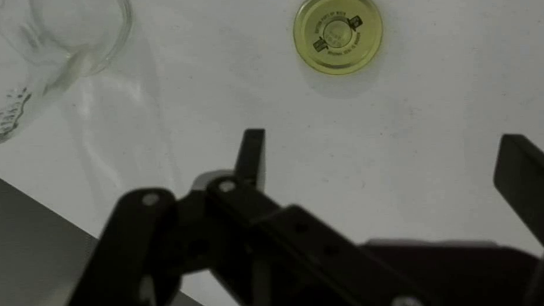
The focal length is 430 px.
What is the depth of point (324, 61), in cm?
31.9
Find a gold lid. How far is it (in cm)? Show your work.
Location: (337, 20)
Edges: (294, 30), (382, 30)
Size in the image = 382 − 294 = 88 px
Physical size ≈ 6.4 cm
Depth = focal length × physical size ÷ size in the image = 430 × 6.4 ÷ 88 = 31.3 cm
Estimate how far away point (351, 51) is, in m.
0.316
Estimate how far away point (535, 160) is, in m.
0.137
